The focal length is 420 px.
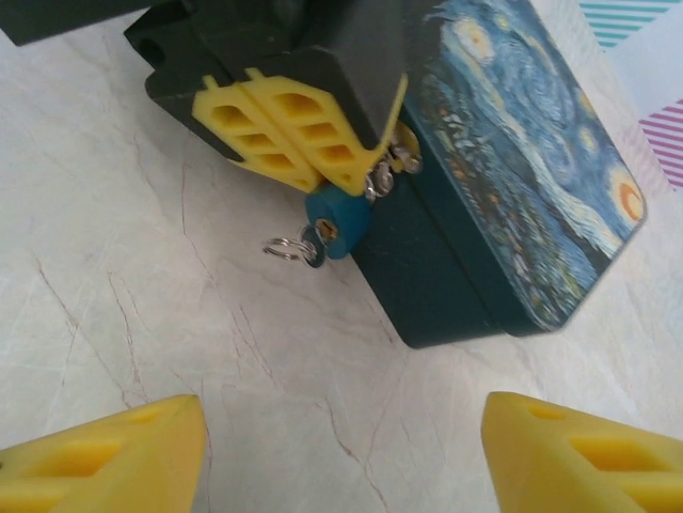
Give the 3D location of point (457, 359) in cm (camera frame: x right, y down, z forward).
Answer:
(6.3, 5.3, 22.0)

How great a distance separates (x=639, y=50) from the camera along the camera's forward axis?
17.64 inches

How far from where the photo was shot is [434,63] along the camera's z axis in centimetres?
15.7

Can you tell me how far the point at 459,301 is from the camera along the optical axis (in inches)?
6.59

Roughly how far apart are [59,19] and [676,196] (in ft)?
1.798

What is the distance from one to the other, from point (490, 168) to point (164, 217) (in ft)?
0.416

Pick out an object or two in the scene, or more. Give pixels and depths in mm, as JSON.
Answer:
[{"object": "tiny blue-teal padlock", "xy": [336, 222], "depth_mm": 140}, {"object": "thin grey key", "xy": [294, 252], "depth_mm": 133}]

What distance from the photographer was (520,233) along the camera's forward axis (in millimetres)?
153

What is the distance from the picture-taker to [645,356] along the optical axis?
31.5cm

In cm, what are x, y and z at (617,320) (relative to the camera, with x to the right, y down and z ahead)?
(21.0, 4.6, 31.1)

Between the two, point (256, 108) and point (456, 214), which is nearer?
point (256, 108)

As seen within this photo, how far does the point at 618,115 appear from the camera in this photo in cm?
42.5

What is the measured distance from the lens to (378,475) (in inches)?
7.03

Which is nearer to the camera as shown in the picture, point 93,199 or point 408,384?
point 93,199

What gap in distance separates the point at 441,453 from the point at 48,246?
18.6 centimetres

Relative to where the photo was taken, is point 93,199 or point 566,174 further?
point 566,174

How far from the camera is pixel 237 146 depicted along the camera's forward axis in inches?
4.89

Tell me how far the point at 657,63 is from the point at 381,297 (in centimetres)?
45.6
